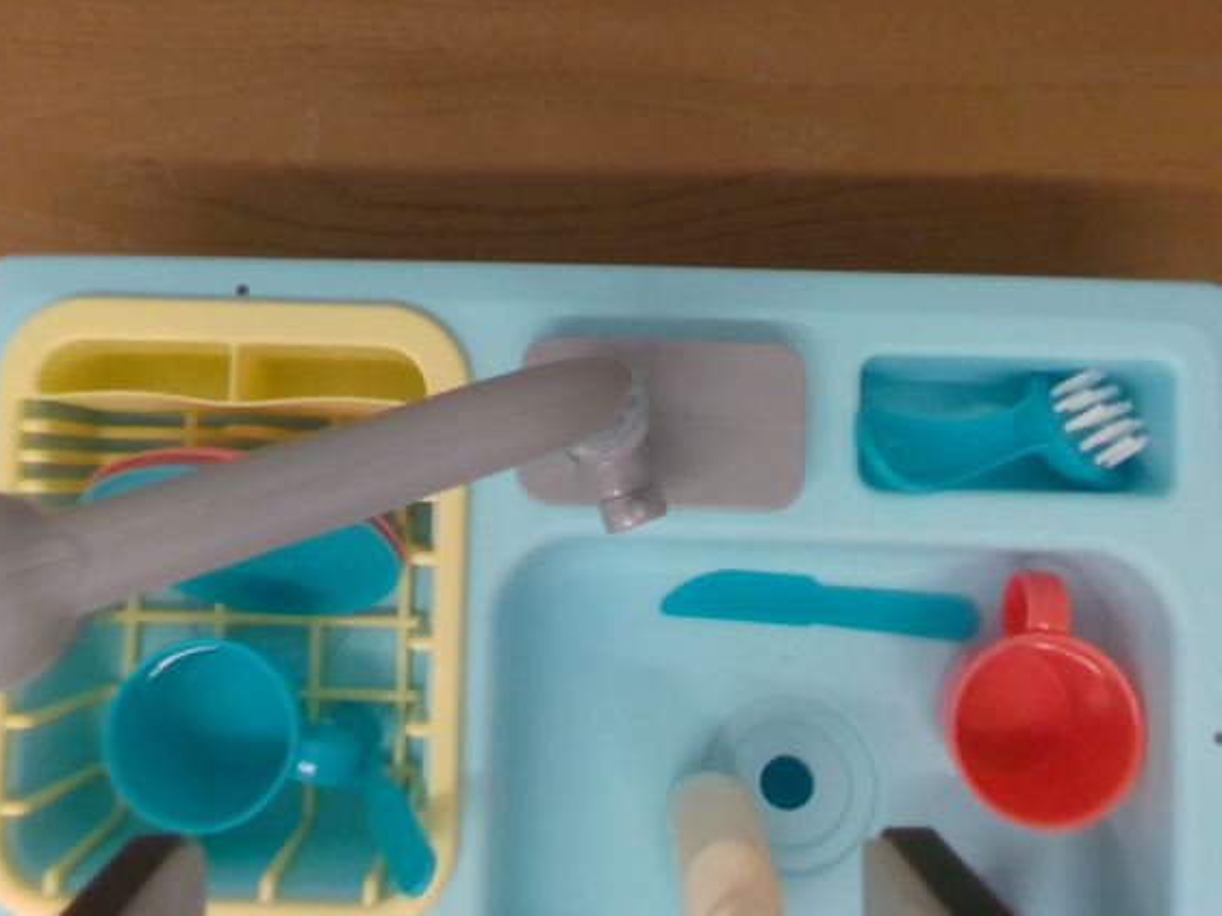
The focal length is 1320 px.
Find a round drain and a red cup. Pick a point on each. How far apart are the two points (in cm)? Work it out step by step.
Round drain: at (804, 765), depth ~ 45.5 cm
Red cup: at (1040, 710), depth ~ 44.8 cm
Gap across the image ~ 8.0 cm
Depth gap = 45.5 - 44.8 = 0.7 cm
Straight-line distance = sqrt(gap across the image**2 + depth gap**2) = sqrt(8.0**2 + 0.7**2) = 8.0 cm
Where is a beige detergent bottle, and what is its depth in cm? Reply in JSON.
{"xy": [728, 873], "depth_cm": 36.1}
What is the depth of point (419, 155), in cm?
51.4
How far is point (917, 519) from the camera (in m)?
0.396
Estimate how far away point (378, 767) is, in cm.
42.0
